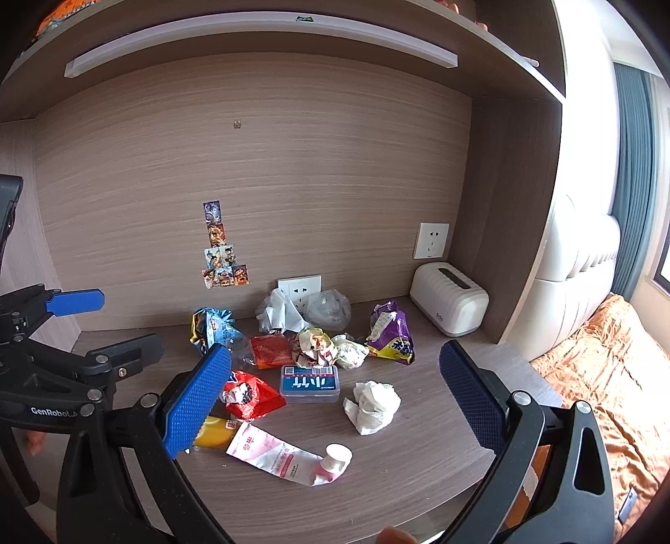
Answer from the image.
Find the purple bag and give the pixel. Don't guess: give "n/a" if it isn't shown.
(391, 332)

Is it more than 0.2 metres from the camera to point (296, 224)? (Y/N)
Y.

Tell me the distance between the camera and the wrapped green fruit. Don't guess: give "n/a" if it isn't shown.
n/a

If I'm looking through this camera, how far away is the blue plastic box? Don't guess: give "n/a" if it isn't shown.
0.342 metres.

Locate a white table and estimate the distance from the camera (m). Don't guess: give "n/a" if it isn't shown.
n/a

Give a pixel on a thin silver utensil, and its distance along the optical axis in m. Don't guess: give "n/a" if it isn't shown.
n/a

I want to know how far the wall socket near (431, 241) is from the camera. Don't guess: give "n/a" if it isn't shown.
0.551 metres.

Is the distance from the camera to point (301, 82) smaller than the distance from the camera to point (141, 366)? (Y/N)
N.

